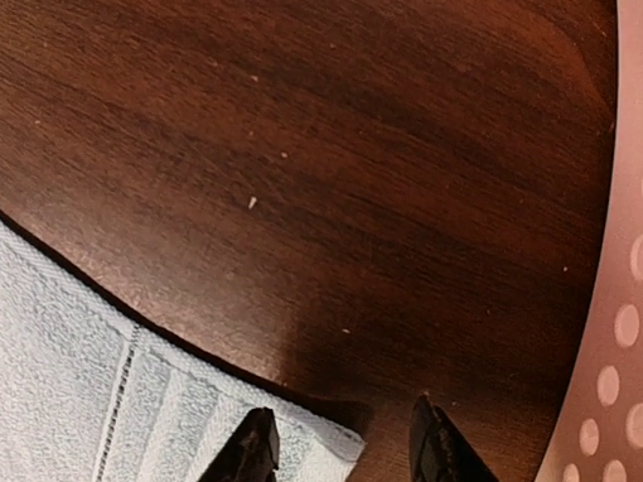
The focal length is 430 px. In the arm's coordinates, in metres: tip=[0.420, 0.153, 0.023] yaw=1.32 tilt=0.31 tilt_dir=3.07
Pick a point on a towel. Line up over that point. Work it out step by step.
Towel: at (61, 404)
Where the gripper would land: (347, 403)
Gap right in the picture ≈ -0.094 m
Gap up in the picture ≈ -0.013 m
Picture right, in the arm's axes = (cos(yaw), sin(yaw)) = (cos(1.32), sin(1.32)) = (0.248, 0.969)
Picture up, in the arm's axes = (-sin(yaw), cos(yaw)) = (-0.969, 0.248)
Move = gap right × picture right + gap up × picture up = -0.094 × (0.248, 0.969) + (-0.013) × (-0.969, 0.248) = (-0.011, -0.094) m
Goal = tip + move = (0.420, 0.153) + (-0.011, -0.094) = (0.409, 0.059) m
Distance to move = √((-0.011)² + (-0.094)²) = 0.095 m
Lined up to begin with (within 0.02 m)? 0.095 ≥ 0.02, so no
